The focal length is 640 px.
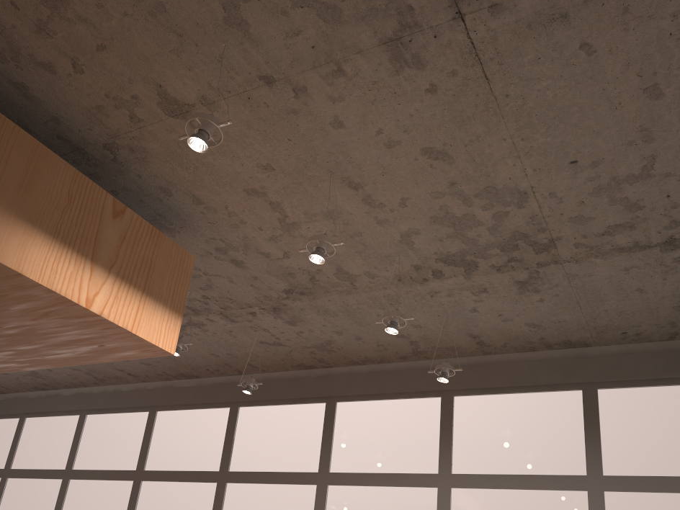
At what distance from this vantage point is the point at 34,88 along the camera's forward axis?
108 inches

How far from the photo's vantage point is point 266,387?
5619mm

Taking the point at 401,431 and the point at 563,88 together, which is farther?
the point at 401,431

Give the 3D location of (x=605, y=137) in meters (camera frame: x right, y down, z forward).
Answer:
(1.07, -0.47, 2.66)

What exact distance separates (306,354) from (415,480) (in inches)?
53.0

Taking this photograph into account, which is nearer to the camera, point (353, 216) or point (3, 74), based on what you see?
point (3, 74)

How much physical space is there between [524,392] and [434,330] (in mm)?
810

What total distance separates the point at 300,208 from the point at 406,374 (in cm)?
220

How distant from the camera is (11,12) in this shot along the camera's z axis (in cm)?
240

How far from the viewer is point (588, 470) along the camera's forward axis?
410 cm

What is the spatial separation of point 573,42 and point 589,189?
2.88 ft

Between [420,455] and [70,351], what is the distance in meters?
2.65

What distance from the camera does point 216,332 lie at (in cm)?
499

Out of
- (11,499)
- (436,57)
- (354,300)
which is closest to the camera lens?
(436,57)

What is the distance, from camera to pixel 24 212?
8.45ft

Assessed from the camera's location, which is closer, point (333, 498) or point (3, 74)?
point (3, 74)

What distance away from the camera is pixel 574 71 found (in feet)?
7.84

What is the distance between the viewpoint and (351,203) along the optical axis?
3.25 m

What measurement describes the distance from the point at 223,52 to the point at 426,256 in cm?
170

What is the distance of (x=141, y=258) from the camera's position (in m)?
3.11

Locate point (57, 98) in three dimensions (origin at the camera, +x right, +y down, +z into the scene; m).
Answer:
(-1.21, -0.67, 2.78)

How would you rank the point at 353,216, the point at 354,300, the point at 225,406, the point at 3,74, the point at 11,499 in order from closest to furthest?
1. the point at 3,74
2. the point at 353,216
3. the point at 354,300
4. the point at 225,406
5. the point at 11,499

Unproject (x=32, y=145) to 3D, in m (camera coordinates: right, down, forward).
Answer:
(-1.28, -0.45, 2.67)
